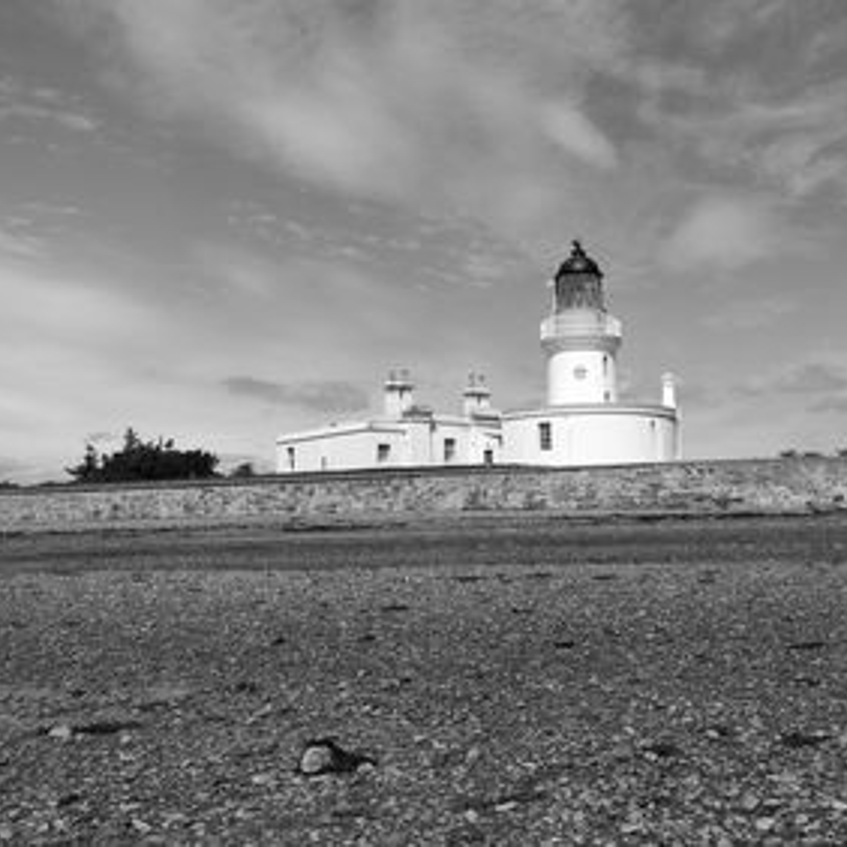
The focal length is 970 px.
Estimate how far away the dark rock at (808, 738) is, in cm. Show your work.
Opposite edges: (780, 740), (831, 739)
Real span: about 26.6 cm
Apparent span = sqrt((831 - 780)^2 + (740 - 739)^2) = 51 px
Distance from the camera = focal length * real span / apparent span = 970 * 26.6 / 51 = 505.9 cm
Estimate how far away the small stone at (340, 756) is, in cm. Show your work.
Opposite edges: (296, 768), (376, 762)
Real span: about 41.2 cm
Apparent span = sqrt((376 - 296)^2 + (768 - 762)^2) = 80 px
Distance from the camera = focal length * real span / apparent span = 970 * 41.2 / 80 = 499.6 cm
